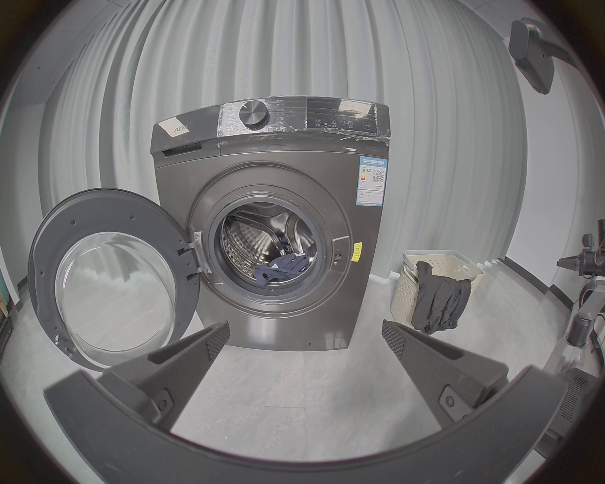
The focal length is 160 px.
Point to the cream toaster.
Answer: I can't answer that: there isn't a cream toaster in the photo.
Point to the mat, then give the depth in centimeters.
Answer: I can't see the mat here.
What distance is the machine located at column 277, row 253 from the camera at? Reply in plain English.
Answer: It's roughly 75.9 centimetres from the lens.
